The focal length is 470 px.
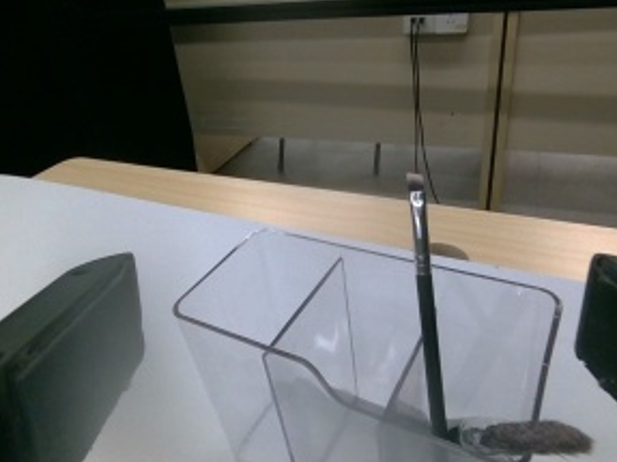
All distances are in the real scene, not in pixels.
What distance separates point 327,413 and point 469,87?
1.340 metres

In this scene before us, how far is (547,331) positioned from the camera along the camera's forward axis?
15.2 cm

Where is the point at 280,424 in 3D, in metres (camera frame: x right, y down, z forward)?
(-0.011, 0.076, 0.181)

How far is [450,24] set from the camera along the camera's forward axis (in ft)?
4.081

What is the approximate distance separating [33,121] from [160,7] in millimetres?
451

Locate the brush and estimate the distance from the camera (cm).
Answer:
(424,306), 16.7 cm

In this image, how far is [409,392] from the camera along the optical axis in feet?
0.540

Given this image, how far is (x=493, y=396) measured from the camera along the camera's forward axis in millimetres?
191

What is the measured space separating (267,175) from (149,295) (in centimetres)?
170.4

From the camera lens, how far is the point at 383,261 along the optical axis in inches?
7.40

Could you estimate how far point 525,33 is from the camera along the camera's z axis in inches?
47.29

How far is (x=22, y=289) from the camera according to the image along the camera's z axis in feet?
1.230

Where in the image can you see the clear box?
(368, 370)

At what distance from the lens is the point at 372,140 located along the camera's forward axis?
1.528m

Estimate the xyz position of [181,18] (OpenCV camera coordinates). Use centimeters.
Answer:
(-30.9, -51.9, 115.0)

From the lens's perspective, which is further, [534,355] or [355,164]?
[355,164]

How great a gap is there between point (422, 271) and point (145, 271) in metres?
0.269

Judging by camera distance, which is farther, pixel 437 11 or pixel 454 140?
pixel 454 140

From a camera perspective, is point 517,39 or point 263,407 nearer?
point 263,407
